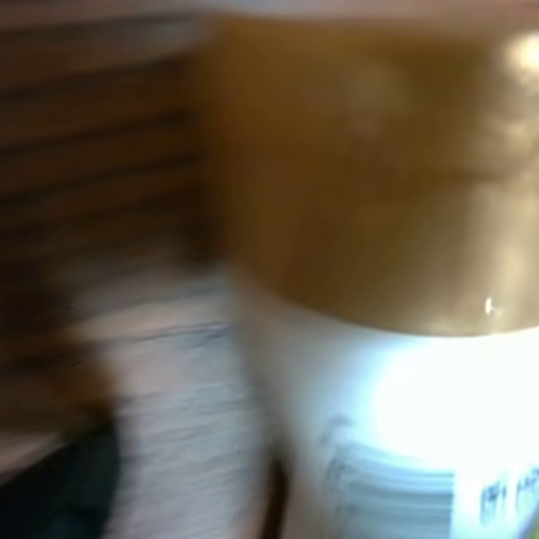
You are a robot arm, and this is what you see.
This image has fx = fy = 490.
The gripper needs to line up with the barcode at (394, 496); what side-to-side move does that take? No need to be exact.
right by 1cm
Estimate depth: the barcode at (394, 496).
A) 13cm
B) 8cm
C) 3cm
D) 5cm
B
